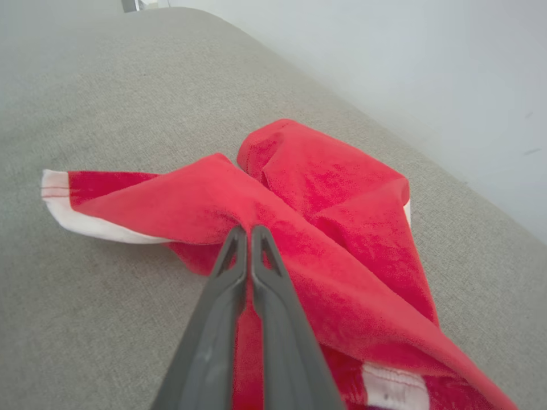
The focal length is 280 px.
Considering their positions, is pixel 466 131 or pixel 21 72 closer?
pixel 21 72

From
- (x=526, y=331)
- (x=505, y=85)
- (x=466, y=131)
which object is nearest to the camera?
(x=526, y=331)

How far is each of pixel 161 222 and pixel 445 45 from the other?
414mm

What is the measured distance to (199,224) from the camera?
0.127 metres

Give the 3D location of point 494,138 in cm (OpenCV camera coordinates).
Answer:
(28.4, -8.5, 36.9)

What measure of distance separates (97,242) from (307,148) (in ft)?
0.526

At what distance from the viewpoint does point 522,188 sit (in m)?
0.370

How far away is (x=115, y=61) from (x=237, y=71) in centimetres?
14.2

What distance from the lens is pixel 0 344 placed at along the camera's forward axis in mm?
152

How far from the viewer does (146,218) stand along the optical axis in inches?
5.41

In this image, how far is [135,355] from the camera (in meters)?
0.156

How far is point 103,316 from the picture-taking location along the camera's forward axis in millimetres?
165

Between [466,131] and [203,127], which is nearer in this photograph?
[203,127]

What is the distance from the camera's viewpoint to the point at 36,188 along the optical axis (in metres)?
0.208

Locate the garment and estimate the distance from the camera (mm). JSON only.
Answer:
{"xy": [305, 205], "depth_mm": 173}

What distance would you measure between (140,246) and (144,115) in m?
0.138

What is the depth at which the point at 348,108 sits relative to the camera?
32.5 cm

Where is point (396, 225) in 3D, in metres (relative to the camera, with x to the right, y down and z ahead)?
(0.068, 0.012, 0.161)
